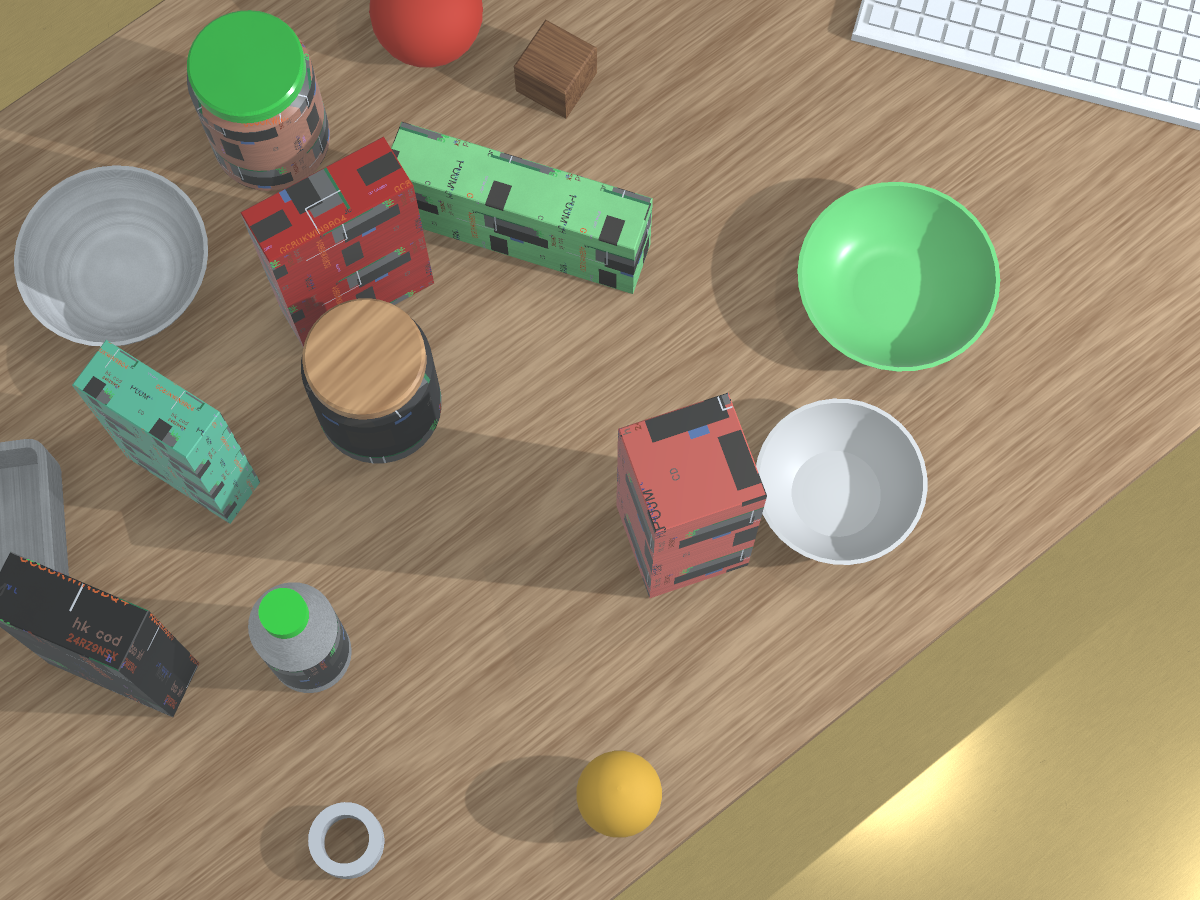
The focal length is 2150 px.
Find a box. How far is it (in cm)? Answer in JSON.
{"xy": [526, 208], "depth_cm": 147.4}
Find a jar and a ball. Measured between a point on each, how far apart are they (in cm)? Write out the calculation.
Jar: pixel (258, 100), depth ≈ 145.4 cm
Ball: pixel (619, 794), depth ≈ 139.1 cm
Difference across the image ≈ 51.9 cm
Depth difference = 145.4 − 139.1 = 6.3 cm
Distance = √(difference across the image² + depth difference²) = √(51.9² + 6.3²) = 52.3 cm
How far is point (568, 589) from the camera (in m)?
1.488
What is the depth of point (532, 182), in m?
1.479
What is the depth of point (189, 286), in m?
1.530
